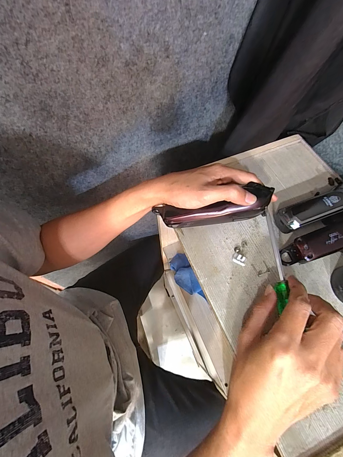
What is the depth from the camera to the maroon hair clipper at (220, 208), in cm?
31.8
